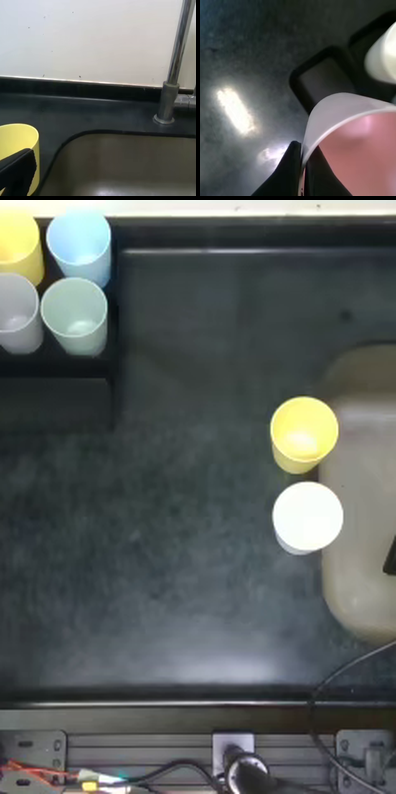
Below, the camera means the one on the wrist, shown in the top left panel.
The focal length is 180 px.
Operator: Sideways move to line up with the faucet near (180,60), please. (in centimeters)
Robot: It comes to 11.3 cm to the right.
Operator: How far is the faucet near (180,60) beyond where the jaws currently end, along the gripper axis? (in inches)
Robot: The faucet near (180,60): 11.5 in.
